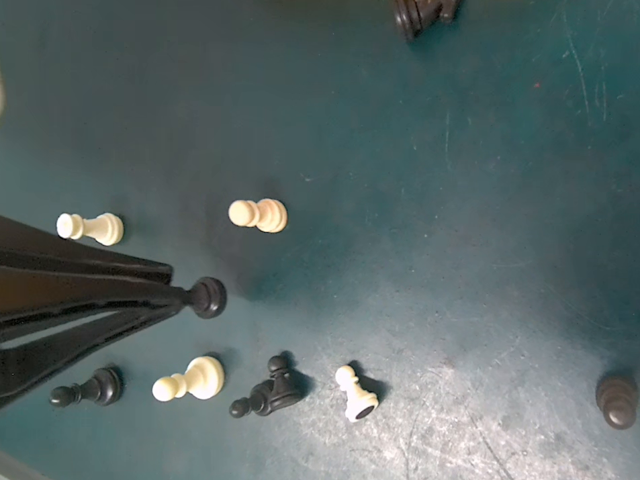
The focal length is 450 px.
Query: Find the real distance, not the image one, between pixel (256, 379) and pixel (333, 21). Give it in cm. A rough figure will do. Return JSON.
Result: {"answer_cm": 18}
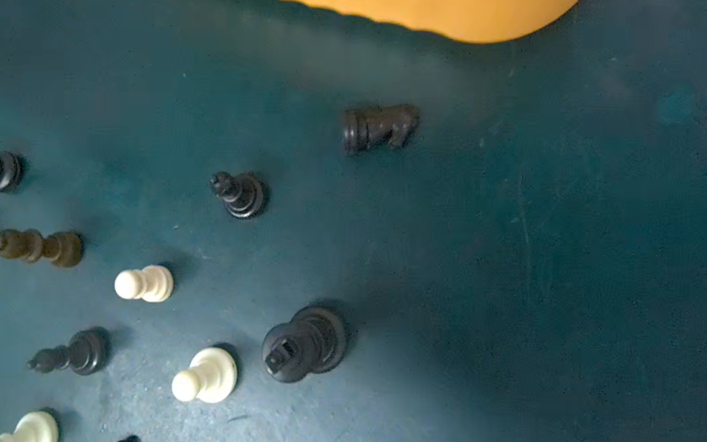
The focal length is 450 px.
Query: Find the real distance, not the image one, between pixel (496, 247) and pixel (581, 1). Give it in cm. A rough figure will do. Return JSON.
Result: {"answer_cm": 10}
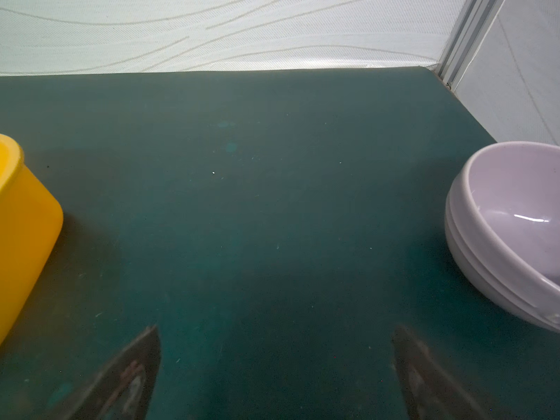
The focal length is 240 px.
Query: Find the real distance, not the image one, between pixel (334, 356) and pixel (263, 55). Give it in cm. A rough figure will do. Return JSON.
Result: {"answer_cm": 40}
